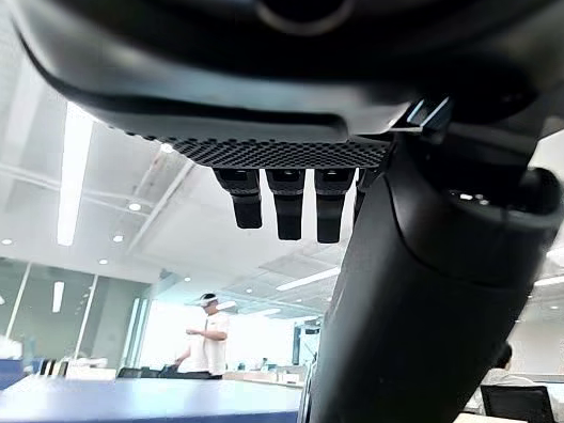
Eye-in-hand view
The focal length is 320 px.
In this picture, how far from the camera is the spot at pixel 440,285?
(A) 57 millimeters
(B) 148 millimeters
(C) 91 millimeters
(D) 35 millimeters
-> (A)
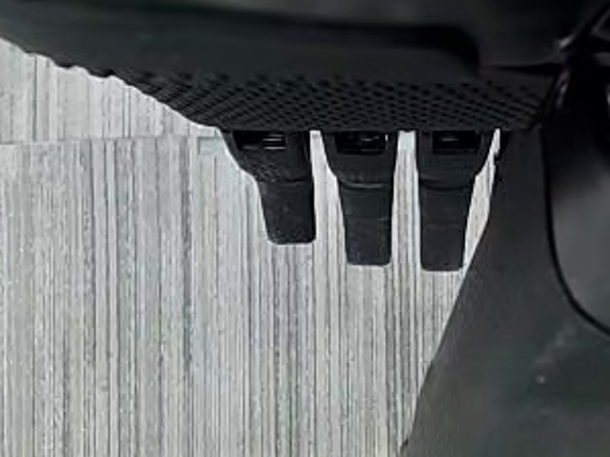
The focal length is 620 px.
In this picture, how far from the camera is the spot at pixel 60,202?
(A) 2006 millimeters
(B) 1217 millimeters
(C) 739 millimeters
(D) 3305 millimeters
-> (C)
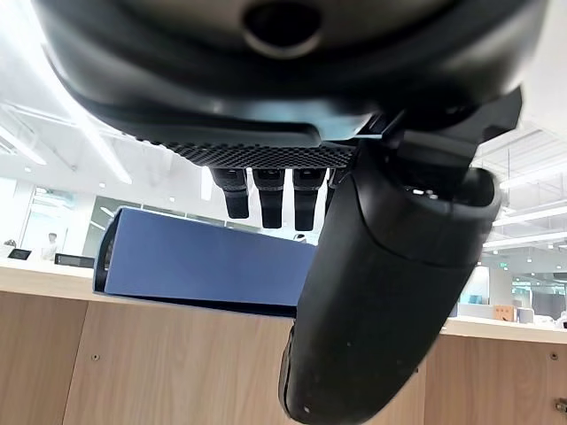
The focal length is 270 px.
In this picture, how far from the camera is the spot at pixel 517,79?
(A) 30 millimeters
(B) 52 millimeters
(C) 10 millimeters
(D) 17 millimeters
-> (B)
